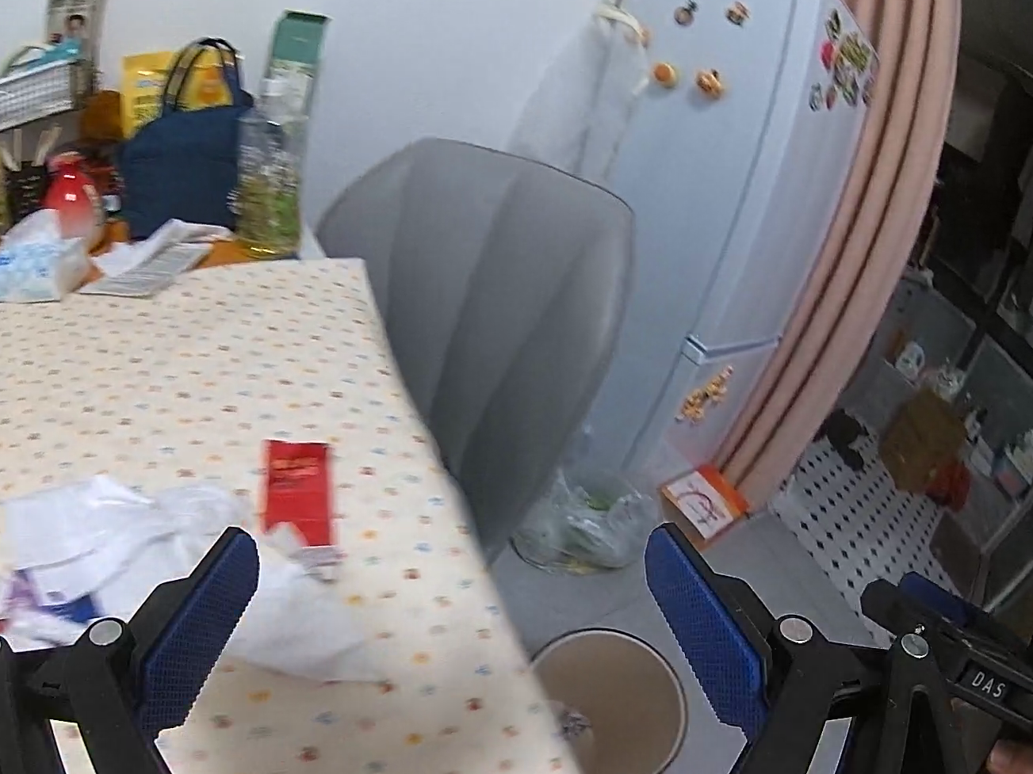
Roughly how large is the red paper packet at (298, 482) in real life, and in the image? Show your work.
Physical size ≈ 5.6 cm
Edge pixels: (297, 528), (300, 442)
Size in pixels = √((300 - 297)² + (528 - 442)²) = 86 px
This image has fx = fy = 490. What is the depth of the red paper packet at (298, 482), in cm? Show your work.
Depth = focal length × physical size / size in pixels = 490 × 5.6 / 86 = 31.9 cm
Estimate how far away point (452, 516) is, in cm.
32.2
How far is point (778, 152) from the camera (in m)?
0.671
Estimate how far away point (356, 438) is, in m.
0.362
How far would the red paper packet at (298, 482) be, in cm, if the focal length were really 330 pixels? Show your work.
Depth = focal length × physical size / size in pixels = 330 × 5.6 / 86 = 21.5 cm
